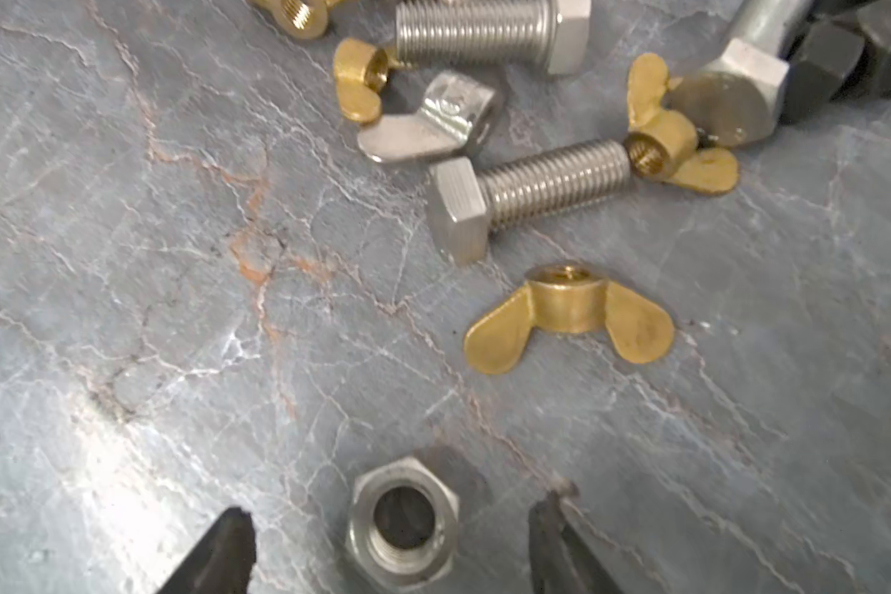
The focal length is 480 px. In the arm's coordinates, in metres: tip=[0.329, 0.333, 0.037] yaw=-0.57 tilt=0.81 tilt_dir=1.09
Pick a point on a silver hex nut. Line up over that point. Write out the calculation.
Silver hex nut: at (404, 535)
Going straight down, the gripper lands at: (386, 518)
Gap right in the picture ≈ 0.004 m
Gap up in the picture ≈ -0.003 m
Picture right, in the arm's axes = (cos(yaw), sin(yaw)) = (cos(-0.57), sin(-0.57)) = (0.842, -0.540)
Picture up, in the arm's axes = (-sin(yaw), cos(yaw)) = (0.540, 0.842)
Move = gap right * picture right + gap up * picture up = 0.004 * (0.842, -0.540) + (-0.003) * (0.540, 0.842) = (0.002, -0.005) m
Target = tip + move = (0.329, 0.333) + (0.002, -0.005) = (0.331, 0.328) m
Length of the move = sqrt(0.002^2 + (-0.005)^2) = 0.005 m
Already lined up (within 0.02 m)? 0.005 < 0.02, so yes
